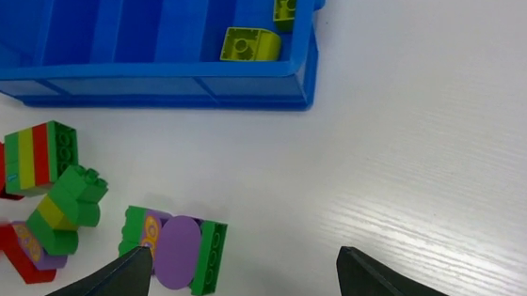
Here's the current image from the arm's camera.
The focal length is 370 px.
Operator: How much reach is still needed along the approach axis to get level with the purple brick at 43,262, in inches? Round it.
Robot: Roughly 4 in
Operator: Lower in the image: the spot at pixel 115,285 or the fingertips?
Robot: The spot at pixel 115,285
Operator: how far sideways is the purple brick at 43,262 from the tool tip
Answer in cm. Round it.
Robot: Left by 20 cm
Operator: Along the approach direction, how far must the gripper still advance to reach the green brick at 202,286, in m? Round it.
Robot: Roughly 0.07 m
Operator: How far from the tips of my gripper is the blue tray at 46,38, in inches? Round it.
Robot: Roughly 13 in
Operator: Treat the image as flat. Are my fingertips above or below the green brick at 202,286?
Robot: Above
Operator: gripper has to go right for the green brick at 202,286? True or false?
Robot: False
